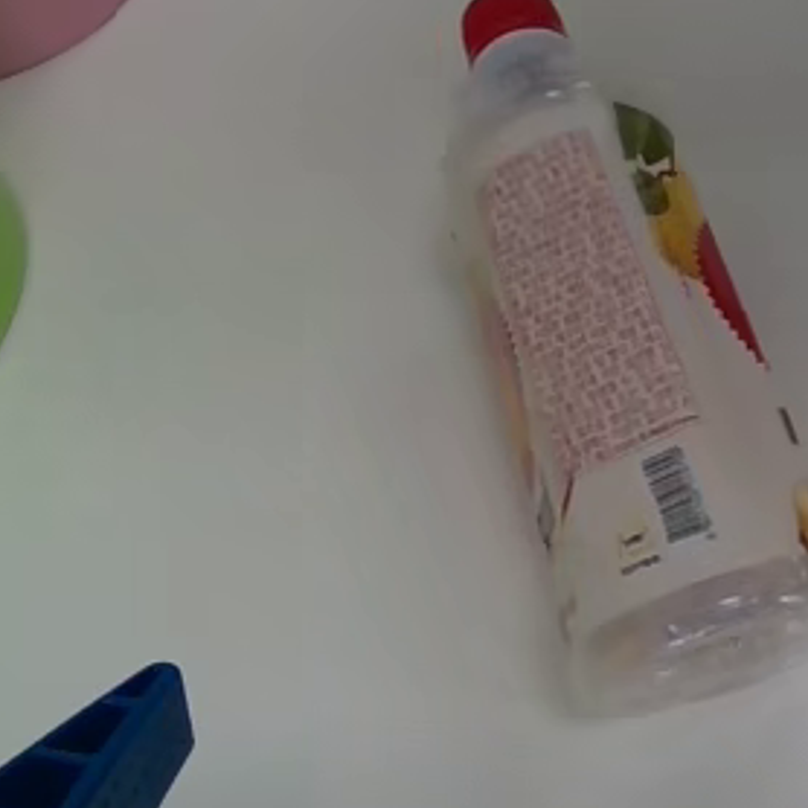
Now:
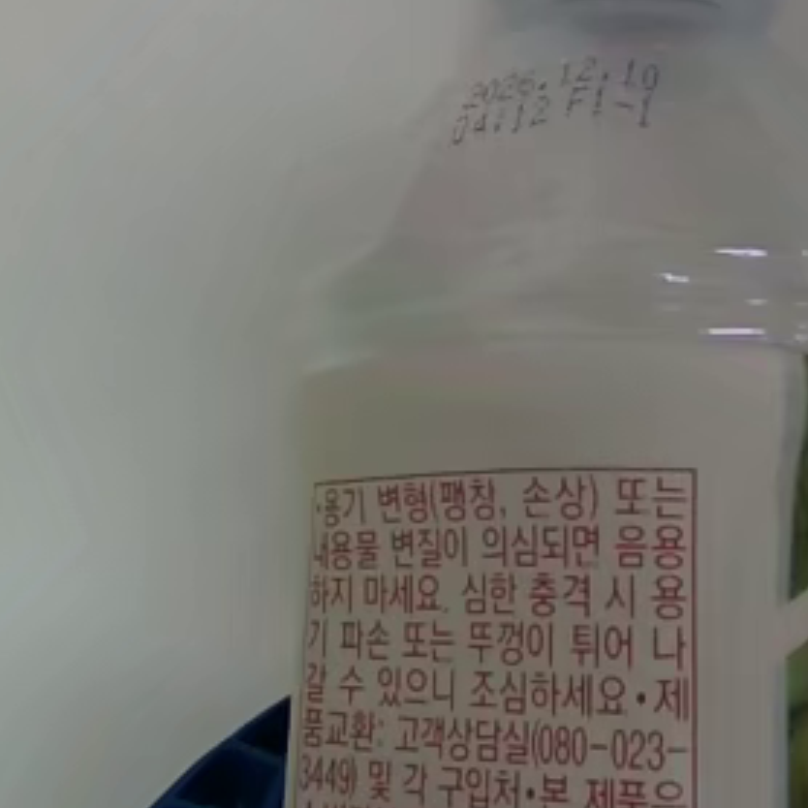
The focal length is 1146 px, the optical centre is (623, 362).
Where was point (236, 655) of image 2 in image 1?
[453, 360]
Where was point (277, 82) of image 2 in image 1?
[424, 147]
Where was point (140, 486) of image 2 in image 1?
[396, 309]
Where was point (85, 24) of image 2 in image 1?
[334, 146]
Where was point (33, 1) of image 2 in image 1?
[309, 143]
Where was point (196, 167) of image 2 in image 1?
[395, 186]
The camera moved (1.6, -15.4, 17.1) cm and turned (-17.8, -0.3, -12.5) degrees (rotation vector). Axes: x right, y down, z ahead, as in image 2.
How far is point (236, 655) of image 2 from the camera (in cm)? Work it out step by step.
Same point in image 1: (453, 360)
Lens distortion: small
Corrected for the turn = (453, 360) rotated by (17.8, 0.3, 12.5) degrees = (495, -44)
Parallax in y = -44 - 655 = -699 px
Pixels from centre = -44 - 362 = -406 px
Depth = (focal length · move down - pixels from centre · move ahead) / parallax = (1146 · (-15.4) - (-406) · 17.1) / (-699) = (-17648.4 - (-6942.6)) / (-699) = -10705.8 / (-699) = 15.3 cm
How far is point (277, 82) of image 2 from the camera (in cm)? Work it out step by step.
Same point in image 1: (424, 147)
Lens distortion: small
Corrected for the turn = (424, 147) rotated by (17.8, 0.3, 12.5) degrees = (506, -300)
Parallax in y = -300 - 82 = -382 px
Pixels from centre = -300 - 362 = -662 px
Depth = (focal length · move down - pixels from centre · move ahead) / parallax = (1146 · (-15.4) - (-662) · 17.1) / (-382) = (-17648.4 - (-11320.2)) / (-382) = -6328.2 / (-382) = 16.6 cm
